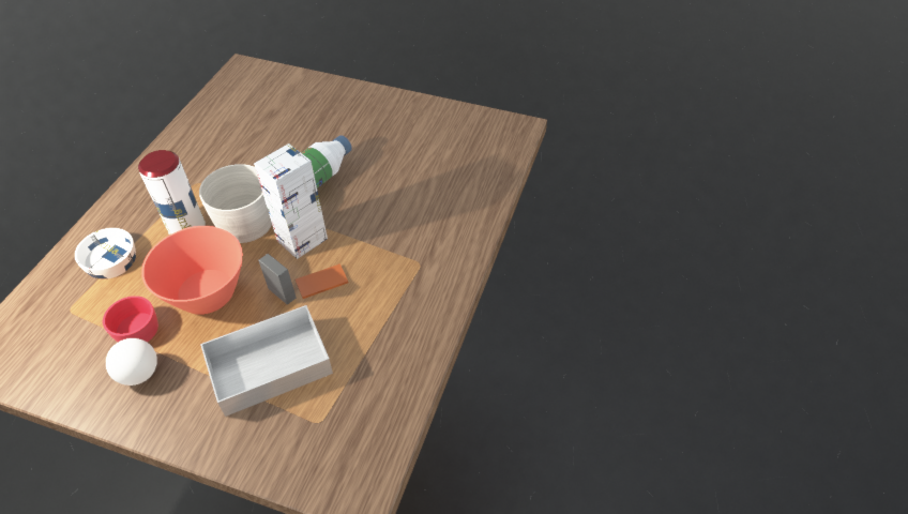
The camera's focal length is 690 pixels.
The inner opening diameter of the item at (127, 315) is 6 centimeters.
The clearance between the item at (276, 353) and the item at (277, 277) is 4 centimeters.
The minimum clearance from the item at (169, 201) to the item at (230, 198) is 1 centimeter.
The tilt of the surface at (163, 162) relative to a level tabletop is 0°.
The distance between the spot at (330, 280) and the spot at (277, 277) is 9 centimeters.
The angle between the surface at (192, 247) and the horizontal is 68°.
